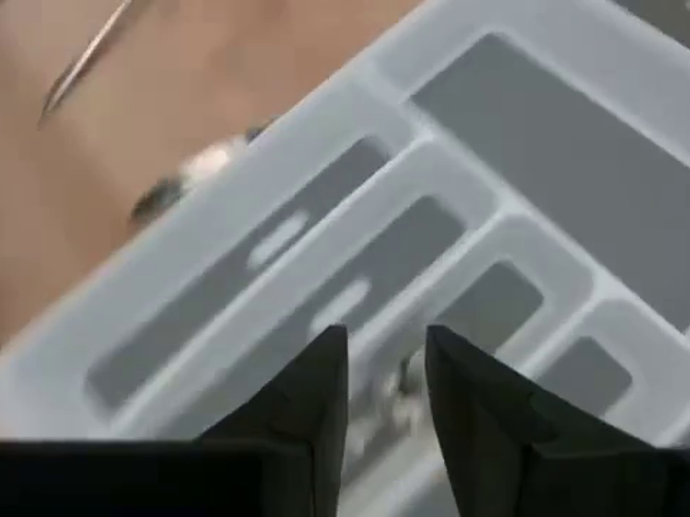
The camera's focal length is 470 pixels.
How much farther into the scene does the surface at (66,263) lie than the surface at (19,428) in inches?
3.3 in, approximately.
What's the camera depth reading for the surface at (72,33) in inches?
Its depth is about 14.4 in.
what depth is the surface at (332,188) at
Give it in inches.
About 11.5 in from the camera.
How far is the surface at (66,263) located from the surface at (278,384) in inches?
It's about 11.2 in.
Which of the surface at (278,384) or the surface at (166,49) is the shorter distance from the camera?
Closer: the surface at (278,384)
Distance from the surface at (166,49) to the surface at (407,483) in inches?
It's about 13.4 in.
